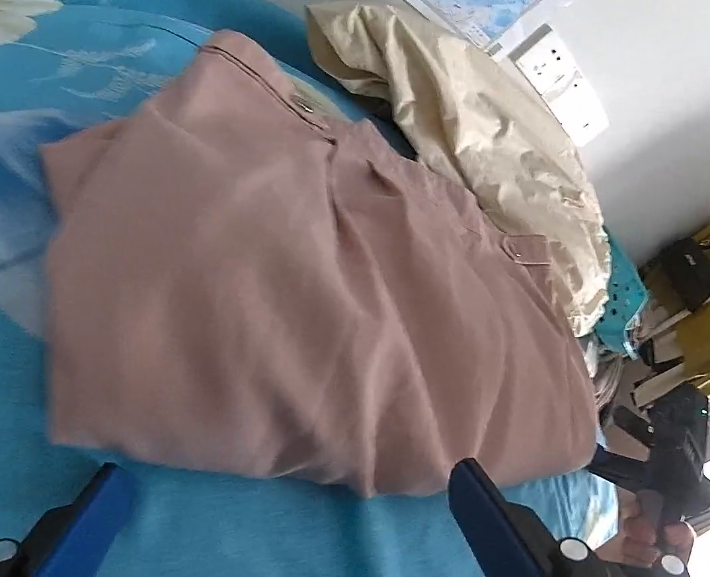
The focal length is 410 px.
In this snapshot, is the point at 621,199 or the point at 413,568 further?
the point at 621,199

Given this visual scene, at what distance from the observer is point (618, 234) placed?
2.927 feet

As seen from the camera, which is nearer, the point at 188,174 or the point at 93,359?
the point at 93,359

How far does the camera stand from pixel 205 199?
0.114m

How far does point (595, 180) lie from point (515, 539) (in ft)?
2.731

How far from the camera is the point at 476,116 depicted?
0.410 metres

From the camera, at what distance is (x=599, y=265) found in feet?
1.711

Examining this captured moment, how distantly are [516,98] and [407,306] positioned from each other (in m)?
0.415

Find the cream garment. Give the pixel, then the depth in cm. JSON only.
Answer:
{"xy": [479, 116], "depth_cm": 41.3}

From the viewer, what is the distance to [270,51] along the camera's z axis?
360 millimetres

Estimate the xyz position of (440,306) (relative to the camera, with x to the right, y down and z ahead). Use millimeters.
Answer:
(38, 7, 177)

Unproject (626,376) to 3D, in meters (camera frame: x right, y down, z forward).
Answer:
(0.974, 0.261, 1.178)

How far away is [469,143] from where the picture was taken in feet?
1.357

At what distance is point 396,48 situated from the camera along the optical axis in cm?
34.0

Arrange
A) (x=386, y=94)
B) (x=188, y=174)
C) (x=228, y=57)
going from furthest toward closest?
(x=386, y=94) > (x=228, y=57) > (x=188, y=174)

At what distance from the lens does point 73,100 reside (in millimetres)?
162

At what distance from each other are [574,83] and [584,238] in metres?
0.252
